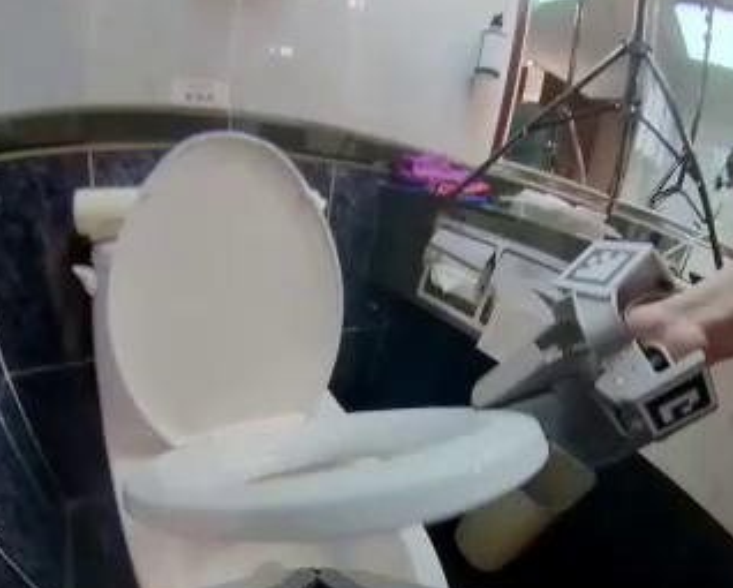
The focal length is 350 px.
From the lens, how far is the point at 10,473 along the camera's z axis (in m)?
0.36

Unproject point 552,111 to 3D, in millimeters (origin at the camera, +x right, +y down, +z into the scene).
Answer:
(366, -372, 668)

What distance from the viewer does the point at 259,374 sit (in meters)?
0.52

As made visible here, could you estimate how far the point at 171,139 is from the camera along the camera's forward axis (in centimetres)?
55.4

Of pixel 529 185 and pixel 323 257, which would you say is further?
pixel 529 185

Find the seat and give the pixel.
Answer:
(342, 466)

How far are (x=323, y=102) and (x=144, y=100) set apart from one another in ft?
1.10

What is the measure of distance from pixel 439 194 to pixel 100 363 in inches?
26.99

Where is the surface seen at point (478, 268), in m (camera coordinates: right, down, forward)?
(0.198, -0.049, 0.633)

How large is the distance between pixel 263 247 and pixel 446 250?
0.35 meters

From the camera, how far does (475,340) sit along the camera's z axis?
64.5 cm

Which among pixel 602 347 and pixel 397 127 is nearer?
pixel 602 347

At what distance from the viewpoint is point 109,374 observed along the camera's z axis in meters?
0.45

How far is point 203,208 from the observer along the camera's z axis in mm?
449

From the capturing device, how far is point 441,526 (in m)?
0.85

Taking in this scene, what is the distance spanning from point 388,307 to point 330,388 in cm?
28.7

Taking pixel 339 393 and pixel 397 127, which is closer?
pixel 397 127

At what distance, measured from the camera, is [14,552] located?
275 mm
